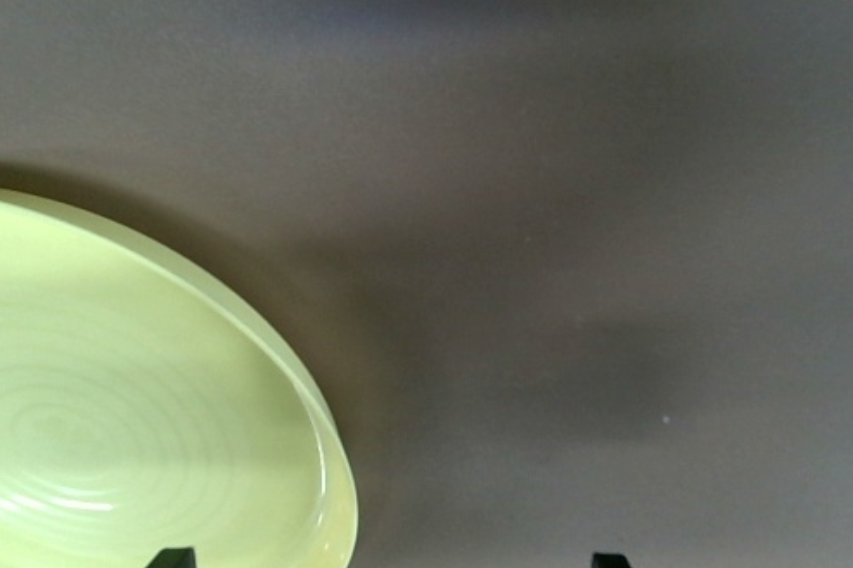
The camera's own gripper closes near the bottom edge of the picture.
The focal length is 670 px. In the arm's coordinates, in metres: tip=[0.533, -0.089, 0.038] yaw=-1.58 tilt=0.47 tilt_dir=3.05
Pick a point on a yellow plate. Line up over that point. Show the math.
Yellow plate: at (96, 411)
Spot straight below the gripper: (412, 440)
Gap right in the picture ~ -0.092 m
Gap up in the picture ~ 0.010 m
Picture right, in the arm's axes = (cos(yaw), sin(yaw)) = (cos(-1.58), sin(-1.58)) = (-0.009, -1.000)
Picture up, in the arm's axes = (-sin(yaw), cos(yaw)) = (1.000, -0.009)
Move = gap right * picture right + gap up * picture up = -0.092 * (-0.009, -1.000) + 0.010 * (1.000, -0.009) = (0.011, 0.092) m
Goal = tip + move = (0.533, -0.089) + (0.011, 0.092) = (0.544, 0.003) m
Length of the move = sqrt(0.011**2 + 0.092**2) = 0.093 m
Lined up before the move (within 0.02 m)? 0.093 >= 0.02, so no
